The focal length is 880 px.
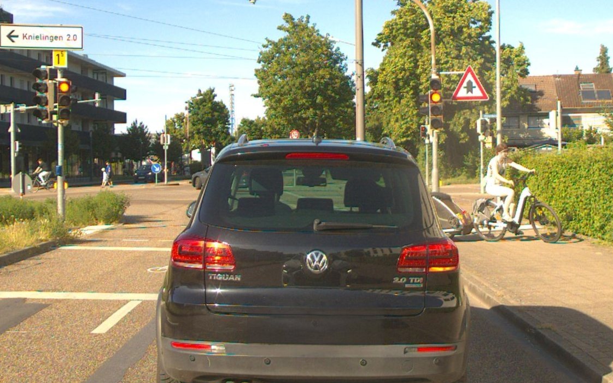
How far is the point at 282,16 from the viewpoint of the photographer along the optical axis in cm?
6868

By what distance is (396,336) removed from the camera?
4.65m

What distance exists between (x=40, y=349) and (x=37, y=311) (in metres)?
1.83

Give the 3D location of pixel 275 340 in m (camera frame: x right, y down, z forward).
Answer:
(-0.16, 0.74, 4.64)

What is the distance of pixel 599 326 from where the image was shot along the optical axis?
776 centimetres

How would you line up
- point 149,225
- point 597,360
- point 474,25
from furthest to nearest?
point 474,25 > point 149,225 > point 597,360

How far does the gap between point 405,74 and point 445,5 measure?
5.04m

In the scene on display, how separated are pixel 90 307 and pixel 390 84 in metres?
43.2

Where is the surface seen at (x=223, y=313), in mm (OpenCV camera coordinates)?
(-448, 625, 4812)

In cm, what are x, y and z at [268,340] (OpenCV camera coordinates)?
(-20, 73, 459)

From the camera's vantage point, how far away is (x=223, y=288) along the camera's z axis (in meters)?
4.75

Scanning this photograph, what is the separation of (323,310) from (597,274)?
7390 millimetres

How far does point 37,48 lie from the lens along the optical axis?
19.2m

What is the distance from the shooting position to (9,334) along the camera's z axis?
7815 millimetres

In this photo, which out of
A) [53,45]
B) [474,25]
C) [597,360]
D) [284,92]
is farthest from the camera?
[284,92]

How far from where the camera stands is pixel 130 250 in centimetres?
1552

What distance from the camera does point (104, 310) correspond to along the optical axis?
9.26 m

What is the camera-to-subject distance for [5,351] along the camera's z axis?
734 cm

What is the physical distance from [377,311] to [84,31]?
16.2 metres

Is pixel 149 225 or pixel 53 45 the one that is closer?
pixel 53 45

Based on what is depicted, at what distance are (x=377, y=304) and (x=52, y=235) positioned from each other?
12.6 m

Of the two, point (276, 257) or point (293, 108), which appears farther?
point (293, 108)

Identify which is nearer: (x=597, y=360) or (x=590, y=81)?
(x=597, y=360)
